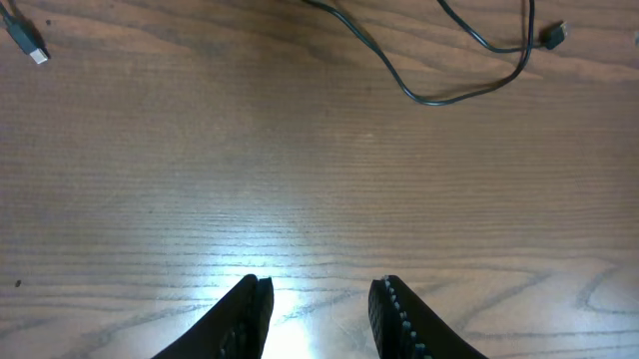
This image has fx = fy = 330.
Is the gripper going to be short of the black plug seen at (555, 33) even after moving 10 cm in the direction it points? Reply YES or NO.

YES.

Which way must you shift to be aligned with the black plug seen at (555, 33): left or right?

Right.

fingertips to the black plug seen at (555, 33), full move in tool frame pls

Right 19.9 cm, up 6.4 cm, forward 22.9 cm.

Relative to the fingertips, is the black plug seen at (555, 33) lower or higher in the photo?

Higher.

